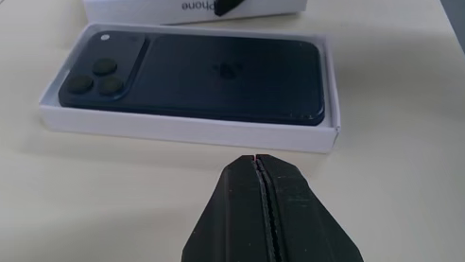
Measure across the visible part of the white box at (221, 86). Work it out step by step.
True size ≈ 16.8 cm
Endpoints: (56, 73), (336, 95)
Size in pixels = √((336 - 56)² + (95 - 73)²) = 281 px
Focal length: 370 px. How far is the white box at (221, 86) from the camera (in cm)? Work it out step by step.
Distance = focal length · true size / size in pixels = 370 · 16.8 / 281 = 22.1 cm
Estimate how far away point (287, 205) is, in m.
0.070
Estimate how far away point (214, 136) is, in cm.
20.7
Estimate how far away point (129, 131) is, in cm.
21.2
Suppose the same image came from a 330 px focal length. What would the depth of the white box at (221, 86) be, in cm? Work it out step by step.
Distance = focal length · true size / size in pixels = 330 · 16.8 / 281 = 19.7 cm
